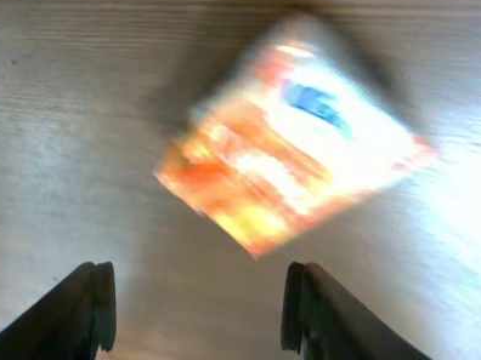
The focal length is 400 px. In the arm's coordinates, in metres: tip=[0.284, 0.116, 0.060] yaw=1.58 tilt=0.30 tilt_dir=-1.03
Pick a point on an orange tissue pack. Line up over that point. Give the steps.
Orange tissue pack: at (295, 146)
Where the gripper would land: (227, 179)
Gap right in the picture ≈ 0.019 m
Gap up in the picture ≈ 0.017 m
Picture right, in the arm's axes = (cos(yaw), sin(yaw)) = (cos(1.58), sin(1.58)) = (-0.009, 1.000)
Picture up, in the arm's axes = (-sin(yaw), cos(yaw)) = (-1.000, -0.009)
Move = gap right × picture right + gap up × picture up = 0.019 × (-0.009, 1.000) + 0.017 × (-1.000, -0.009) = (-0.017, 0.019) m
Goal = tip + move = (0.284, 0.116) + (-0.017, 0.019) = (0.267, 0.135) m
Distance to move = √((-0.017)² + 0.019²) = 0.025 m
Lined up already (within 0.02 m)? 0.025 ≥ 0.02, so no
